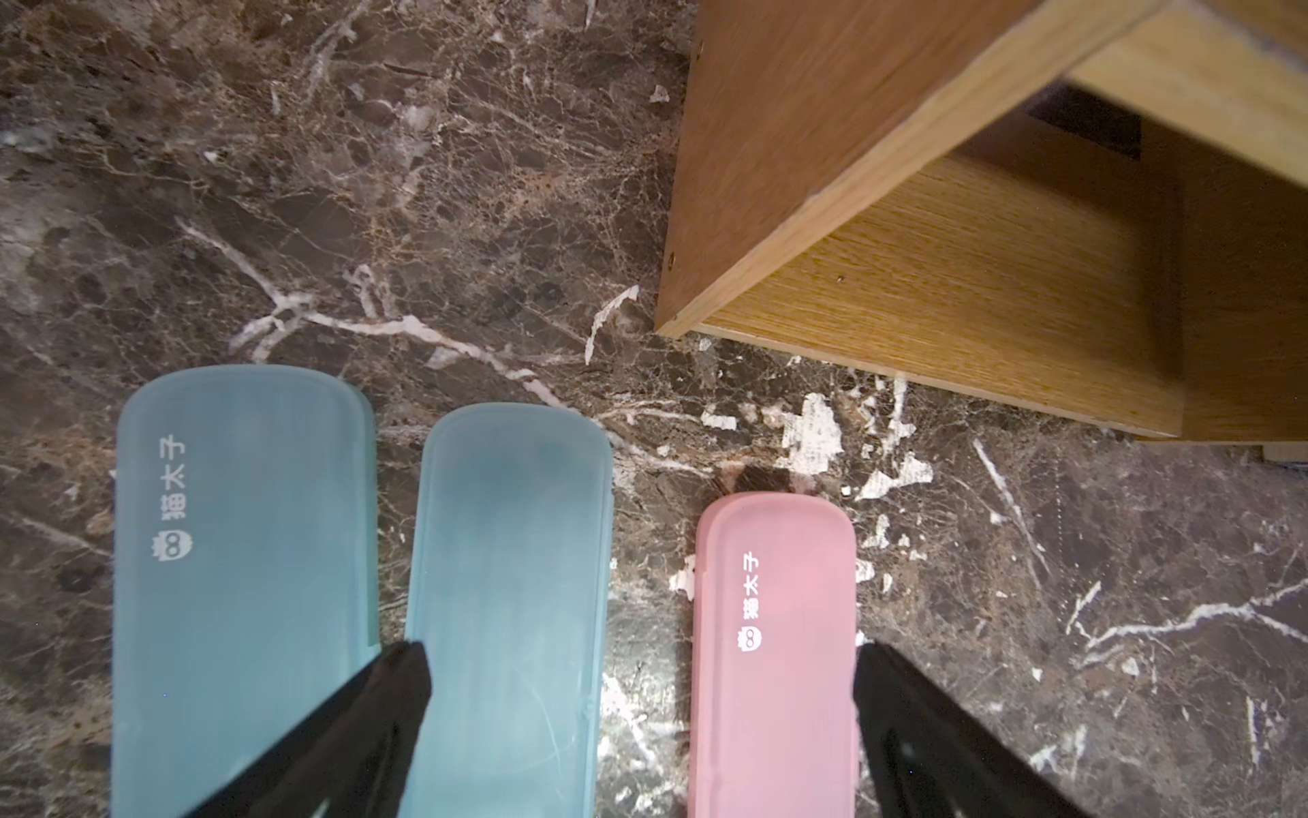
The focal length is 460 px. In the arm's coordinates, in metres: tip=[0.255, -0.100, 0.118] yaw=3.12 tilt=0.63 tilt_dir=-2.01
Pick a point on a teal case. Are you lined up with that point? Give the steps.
Teal case: at (242, 564)
Spot straight below the gripper: (574, 566)
Error right in the picture ≈ -0.113 m
Error up in the picture ≈ 0.008 m
Picture right, in the arm's axes = (cos(yaw), sin(yaw)) = (cos(3.12), sin(3.12)) = (-1.000, 0.022)
Picture up, in the arm's axes = (-sin(yaw), cos(yaw)) = (-0.022, -1.000)
Move = error right × picture right + error up × picture up = -0.113 × (-1.000, 0.022) + 0.008 × (-0.022, -1.000) = (0.113, -0.010) m
New position = tip + move = (0.255, -0.100) + (0.113, -0.010) = (0.368, -0.110) m
Length of the move = √(0.113² + (-0.010)²) = 0.113 m
Lined up (within 0.02 m)? 0.113 ≥ 0.02, so no
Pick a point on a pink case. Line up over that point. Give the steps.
Pink case: at (774, 734)
Spot straight below the gripper: (574, 566)
Error right in the picture ≈ 0.086 m
Error up in the picture ≈ -0.070 m
Picture right, in the arm's axes = (cos(yaw), sin(yaw)) = (cos(3.12), sin(3.12)) = (-1.000, 0.022)
Picture up, in the arm's axes = (-sin(yaw), cos(yaw)) = (-0.022, -1.000)
Move = error right × picture right + error up × picture up = 0.086 × (-1.000, 0.022) + (-0.070) × (-0.022, -1.000) = (-0.084, 0.072) m
New position = tip + move = (0.255, -0.100) + (-0.084, 0.072) = (0.171, -0.028) m
Length of the move = √((-0.084)² + 0.072²) = 0.111 m
Already lined up (within 0.02 m)? 0.111 ≥ 0.02, so no
